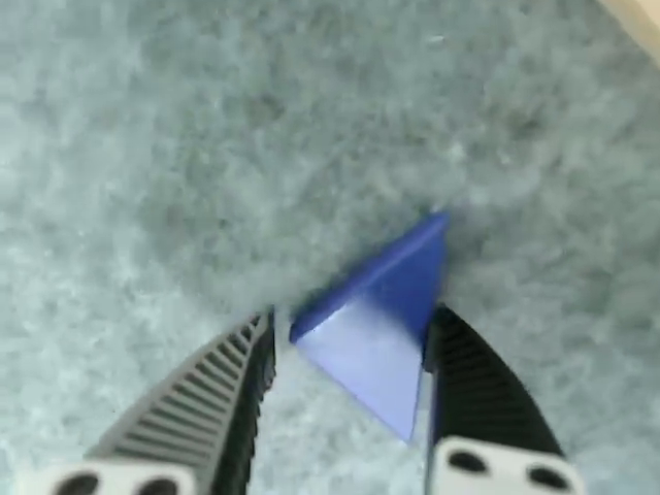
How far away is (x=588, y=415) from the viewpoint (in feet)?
0.441

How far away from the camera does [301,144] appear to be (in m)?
0.101

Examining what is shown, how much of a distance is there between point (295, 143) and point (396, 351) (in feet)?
0.182

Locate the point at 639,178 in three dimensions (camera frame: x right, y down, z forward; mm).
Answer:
(71, -14, 105)

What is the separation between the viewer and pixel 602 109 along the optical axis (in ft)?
0.326

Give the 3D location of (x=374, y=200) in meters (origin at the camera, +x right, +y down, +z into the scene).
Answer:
(0.013, -0.009, 0.106)

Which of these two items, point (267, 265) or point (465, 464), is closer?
point (465, 464)

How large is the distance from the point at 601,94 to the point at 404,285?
5.8cm

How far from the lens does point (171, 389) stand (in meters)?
0.090

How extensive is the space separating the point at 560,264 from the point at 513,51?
5.1 cm

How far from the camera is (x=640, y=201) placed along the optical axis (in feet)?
0.351

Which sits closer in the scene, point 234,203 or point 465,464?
point 465,464

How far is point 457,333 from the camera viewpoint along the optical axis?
4.21 inches

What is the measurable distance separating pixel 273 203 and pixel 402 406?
0.205 feet

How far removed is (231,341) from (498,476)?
6.0 cm

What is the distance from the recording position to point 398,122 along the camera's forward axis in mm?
100

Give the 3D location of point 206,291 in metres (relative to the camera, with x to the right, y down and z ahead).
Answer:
(-0.027, 0.012, 0.112)

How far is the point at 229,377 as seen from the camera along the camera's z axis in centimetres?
9.4

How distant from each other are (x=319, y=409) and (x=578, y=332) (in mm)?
71

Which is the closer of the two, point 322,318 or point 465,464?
point 465,464

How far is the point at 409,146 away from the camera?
102 mm
